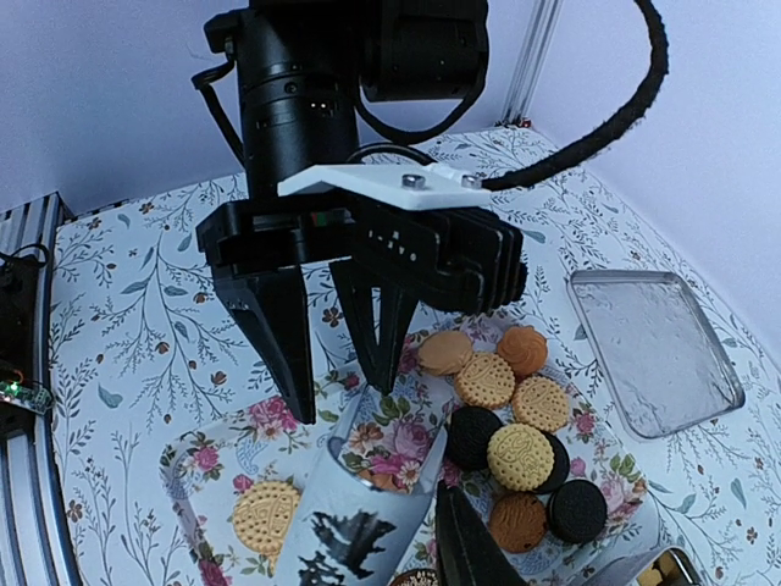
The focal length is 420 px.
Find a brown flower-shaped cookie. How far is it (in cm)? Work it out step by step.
Pixel: (521, 347)
Edge pixels: (508, 329), (540, 368)
Size in the image = √((540 - 508)² + (368 - 329)²) = 50 px
True size ≈ 4.0 cm
Depth = focal length · true size / size in the image = 420 · 4.0 / 50 = 33.6 cm
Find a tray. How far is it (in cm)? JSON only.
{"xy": [665, 365], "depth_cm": 34.5}
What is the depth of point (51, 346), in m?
0.270
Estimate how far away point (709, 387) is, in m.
0.333
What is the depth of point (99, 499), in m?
0.208
